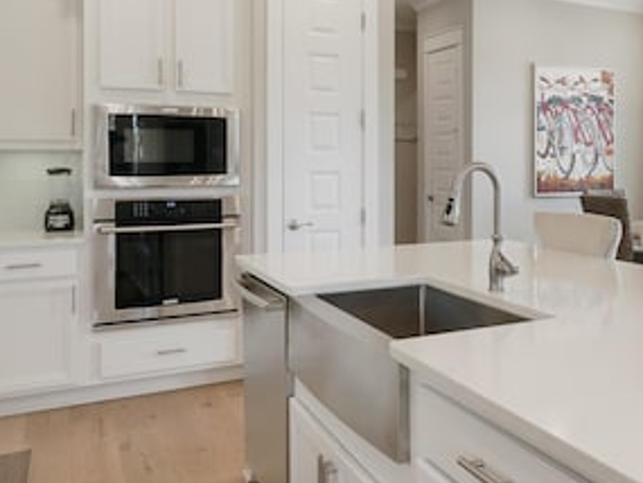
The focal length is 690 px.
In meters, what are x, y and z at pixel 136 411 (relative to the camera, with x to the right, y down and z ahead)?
(-0.87, 0.82, 3.82)

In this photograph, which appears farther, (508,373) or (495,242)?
(495,242)

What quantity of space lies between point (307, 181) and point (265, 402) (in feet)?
5.80

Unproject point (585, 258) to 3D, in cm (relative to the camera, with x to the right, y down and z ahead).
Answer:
(98, 7, 244)

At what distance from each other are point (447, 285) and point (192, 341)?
87.0 inches

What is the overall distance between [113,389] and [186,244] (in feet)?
2.76

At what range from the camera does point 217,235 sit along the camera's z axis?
392cm

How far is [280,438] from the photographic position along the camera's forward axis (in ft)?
7.78

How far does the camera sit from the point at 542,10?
19.5 feet

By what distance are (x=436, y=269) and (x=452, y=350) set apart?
0.99 meters

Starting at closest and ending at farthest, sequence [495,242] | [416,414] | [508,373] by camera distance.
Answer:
[508,373], [416,414], [495,242]

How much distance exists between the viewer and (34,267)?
3.73 m

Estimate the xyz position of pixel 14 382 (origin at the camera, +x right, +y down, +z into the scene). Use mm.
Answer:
(-1414, 644, 3778)

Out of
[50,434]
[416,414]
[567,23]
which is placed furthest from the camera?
[567,23]

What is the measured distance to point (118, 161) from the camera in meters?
3.70

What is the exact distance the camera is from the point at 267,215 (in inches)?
157

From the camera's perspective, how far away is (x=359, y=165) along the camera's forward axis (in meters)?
4.12

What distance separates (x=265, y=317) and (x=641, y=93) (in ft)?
17.8

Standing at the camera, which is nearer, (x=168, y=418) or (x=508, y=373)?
(x=508, y=373)

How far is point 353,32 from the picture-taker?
13.1ft

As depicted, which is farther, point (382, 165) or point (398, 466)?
point (382, 165)

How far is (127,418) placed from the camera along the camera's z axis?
147 inches

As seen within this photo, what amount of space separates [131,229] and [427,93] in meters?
3.73
